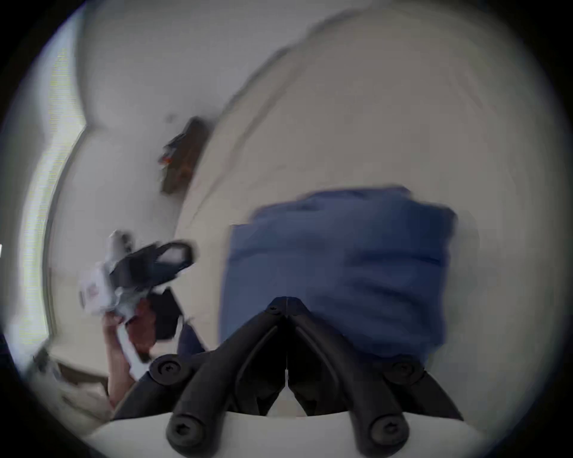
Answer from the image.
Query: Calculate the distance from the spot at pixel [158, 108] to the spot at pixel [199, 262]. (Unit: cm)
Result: 187.0 centimeters
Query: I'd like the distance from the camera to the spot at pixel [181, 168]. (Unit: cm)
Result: 129.4 centimeters
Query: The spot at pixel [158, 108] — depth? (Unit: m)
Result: 1.129 meters
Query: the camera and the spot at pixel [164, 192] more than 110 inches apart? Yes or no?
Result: No
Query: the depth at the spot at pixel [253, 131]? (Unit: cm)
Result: 41.1 centimeters
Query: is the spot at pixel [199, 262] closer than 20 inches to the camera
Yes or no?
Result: Yes
